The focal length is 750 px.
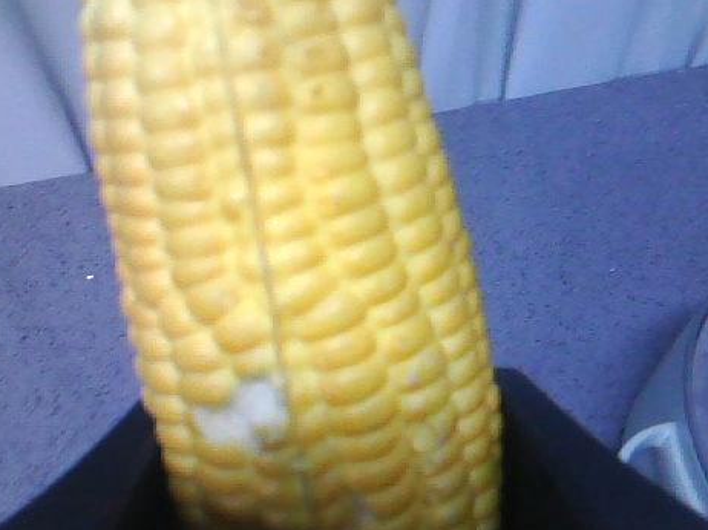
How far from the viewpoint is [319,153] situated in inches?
3.17

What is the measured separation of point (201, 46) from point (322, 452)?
0.05m

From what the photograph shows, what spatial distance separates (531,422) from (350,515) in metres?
0.03

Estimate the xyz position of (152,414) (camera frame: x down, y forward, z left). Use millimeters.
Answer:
(18, 94, 25)

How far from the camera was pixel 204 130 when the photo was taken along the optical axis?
7.9 centimetres

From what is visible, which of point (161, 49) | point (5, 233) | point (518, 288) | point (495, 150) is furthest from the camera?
point (495, 150)

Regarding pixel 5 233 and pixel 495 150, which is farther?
pixel 495 150

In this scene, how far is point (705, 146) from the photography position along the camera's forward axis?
0.64 m

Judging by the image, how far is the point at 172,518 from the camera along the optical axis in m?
0.10

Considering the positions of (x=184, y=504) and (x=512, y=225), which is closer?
(x=184, y=504)

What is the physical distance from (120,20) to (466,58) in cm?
59.2

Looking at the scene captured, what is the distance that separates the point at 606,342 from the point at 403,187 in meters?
0.48

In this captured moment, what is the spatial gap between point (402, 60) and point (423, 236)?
0.068 feet

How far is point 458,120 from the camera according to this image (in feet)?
2.21

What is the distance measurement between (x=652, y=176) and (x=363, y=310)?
1.937ft

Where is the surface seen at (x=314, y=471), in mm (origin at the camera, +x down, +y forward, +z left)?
(23, 86, 4)

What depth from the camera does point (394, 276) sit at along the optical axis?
0.291 ft

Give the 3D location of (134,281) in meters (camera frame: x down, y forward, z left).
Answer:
(0.002, 0.088, 0.026)

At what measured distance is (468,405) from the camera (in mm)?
96

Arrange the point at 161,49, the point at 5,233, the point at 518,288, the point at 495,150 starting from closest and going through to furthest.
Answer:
1. the point at 161,49
2. the point at 518,288
3. the point at 5,233
4. the point at 495,150

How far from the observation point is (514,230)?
592mm

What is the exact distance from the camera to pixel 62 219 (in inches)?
24.01

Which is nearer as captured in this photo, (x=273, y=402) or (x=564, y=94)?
(x=273, y=402)
